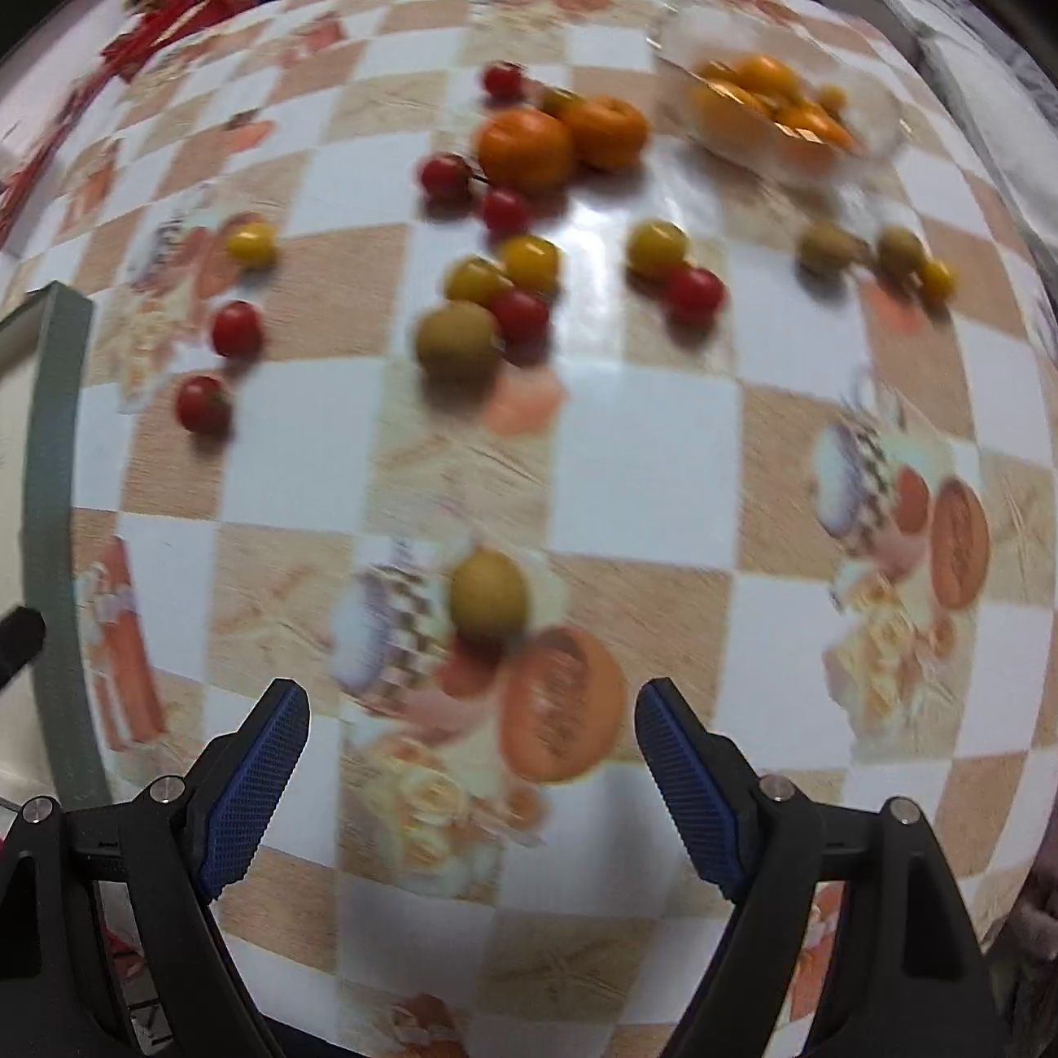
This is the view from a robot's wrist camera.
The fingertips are 3 cm off the table.
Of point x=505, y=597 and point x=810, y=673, point x=505, y=597 is higher.
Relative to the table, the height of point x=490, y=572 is 2 cm.
